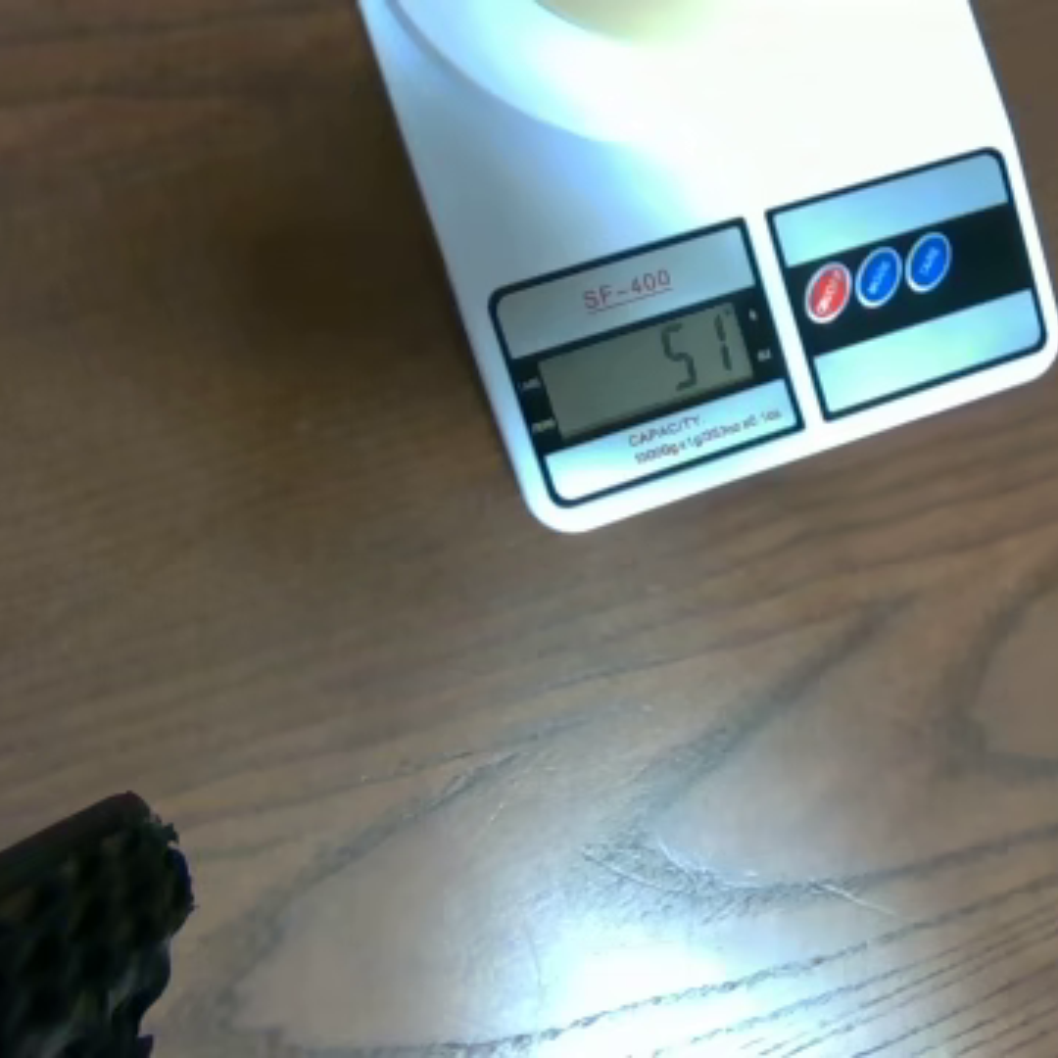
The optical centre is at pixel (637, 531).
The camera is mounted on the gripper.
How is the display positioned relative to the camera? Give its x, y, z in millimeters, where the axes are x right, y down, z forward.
(9, -42, 239)
